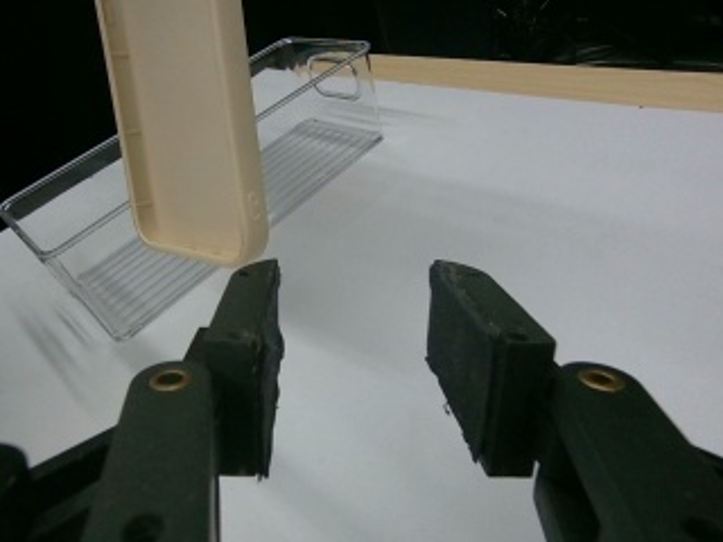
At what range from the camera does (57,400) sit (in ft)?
0.833

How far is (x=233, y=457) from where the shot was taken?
74mm

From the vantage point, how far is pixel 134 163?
0.219 m

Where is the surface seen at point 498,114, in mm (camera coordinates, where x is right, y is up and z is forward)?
(101, 117, 377)

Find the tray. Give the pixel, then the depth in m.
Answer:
(308, 159), 0.386 m

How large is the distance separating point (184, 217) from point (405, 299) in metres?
0.118

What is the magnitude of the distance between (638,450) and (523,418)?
0.058ft

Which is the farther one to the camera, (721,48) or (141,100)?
(721,48)

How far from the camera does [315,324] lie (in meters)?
0.258

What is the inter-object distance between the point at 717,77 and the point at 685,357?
291mm

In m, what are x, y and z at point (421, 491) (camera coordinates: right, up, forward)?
(0.022, -0.082, 0.186)

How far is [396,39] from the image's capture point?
151.6 centimetres

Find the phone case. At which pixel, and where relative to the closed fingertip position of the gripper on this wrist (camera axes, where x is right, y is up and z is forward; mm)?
(188, 125), offset (-70, 67, 86)

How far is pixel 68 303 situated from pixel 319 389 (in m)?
0.203

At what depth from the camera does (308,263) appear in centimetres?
29.7

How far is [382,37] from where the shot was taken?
1.510 meters

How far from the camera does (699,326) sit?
0.707ft

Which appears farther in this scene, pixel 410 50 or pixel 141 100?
pixel 410 50

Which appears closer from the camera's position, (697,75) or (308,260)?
(308,260)
